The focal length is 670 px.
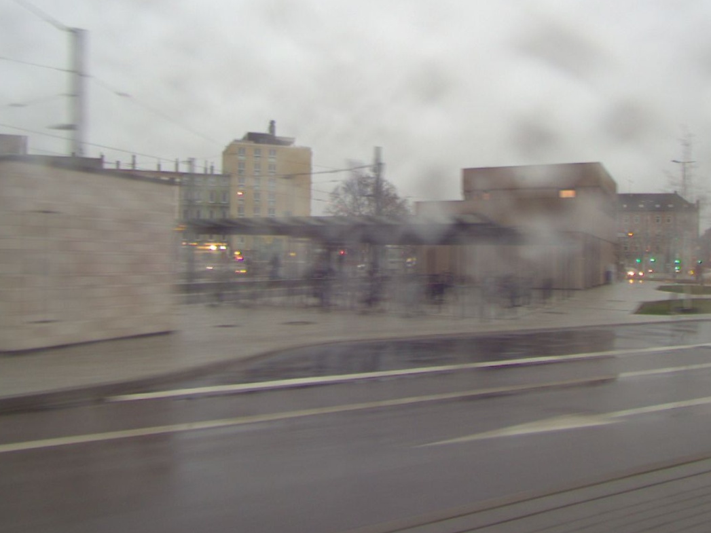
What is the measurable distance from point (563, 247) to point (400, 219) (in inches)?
762

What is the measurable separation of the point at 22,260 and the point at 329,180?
5328mm

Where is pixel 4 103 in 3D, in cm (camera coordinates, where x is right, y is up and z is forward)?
(-524, 234, 999)

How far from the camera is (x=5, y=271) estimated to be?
391 inches

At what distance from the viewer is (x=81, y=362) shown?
11.2m

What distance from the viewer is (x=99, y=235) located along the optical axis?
11492mm

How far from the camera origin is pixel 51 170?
10.6 metres

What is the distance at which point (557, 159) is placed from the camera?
43.0 meters

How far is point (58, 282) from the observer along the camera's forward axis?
1073 centimetres

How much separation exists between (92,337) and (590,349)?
27.4 ft

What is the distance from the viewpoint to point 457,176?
4594cm

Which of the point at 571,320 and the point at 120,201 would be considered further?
the point at 571,320

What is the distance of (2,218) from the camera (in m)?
9.93

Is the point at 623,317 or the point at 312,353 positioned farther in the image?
the point at 623,317

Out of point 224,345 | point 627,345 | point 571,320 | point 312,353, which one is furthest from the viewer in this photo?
point 571,320

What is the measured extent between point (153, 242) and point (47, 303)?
8.23 feet

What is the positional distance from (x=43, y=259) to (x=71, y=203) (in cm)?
101

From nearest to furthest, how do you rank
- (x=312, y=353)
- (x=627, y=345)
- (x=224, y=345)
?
(x=224, y=345), (x=627, y=345), (x=312, y=353)

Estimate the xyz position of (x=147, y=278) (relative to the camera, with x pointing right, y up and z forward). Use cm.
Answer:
(-389, -21, 1253)

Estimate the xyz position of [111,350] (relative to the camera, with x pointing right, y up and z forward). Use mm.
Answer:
(-4252, -1409, 11759)

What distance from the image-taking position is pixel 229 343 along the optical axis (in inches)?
422

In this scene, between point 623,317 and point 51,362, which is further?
point 623,317

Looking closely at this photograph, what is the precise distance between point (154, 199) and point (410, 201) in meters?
26.0
